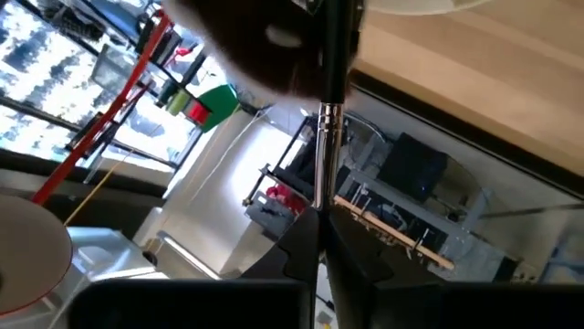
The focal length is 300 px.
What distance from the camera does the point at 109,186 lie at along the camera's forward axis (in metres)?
3.983

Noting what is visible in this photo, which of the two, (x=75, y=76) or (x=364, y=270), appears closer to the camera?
(x=364, y=270)

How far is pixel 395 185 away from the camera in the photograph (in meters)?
2.780

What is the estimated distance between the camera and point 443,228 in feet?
9.386

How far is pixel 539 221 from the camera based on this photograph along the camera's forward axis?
2.864 metres

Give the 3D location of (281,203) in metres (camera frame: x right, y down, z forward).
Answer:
(-0.148, 0.404, 3.327)

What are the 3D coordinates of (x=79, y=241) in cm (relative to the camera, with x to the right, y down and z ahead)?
(-257.0, 88.8, 349.2)

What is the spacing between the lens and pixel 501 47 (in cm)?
23.6

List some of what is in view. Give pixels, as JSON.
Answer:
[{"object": "silver ferrule", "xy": [326, 119]}]

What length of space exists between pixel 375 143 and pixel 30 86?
3.466 metres

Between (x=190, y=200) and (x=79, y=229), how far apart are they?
143.4cm

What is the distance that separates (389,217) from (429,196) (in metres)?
0.460

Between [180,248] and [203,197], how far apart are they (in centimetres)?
80.8

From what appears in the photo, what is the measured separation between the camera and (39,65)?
2.786 metres

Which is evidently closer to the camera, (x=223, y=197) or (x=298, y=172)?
(x=298, y=172)

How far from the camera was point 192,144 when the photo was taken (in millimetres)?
4824

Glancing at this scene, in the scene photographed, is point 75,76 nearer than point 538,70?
No

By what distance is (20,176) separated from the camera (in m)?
3.131
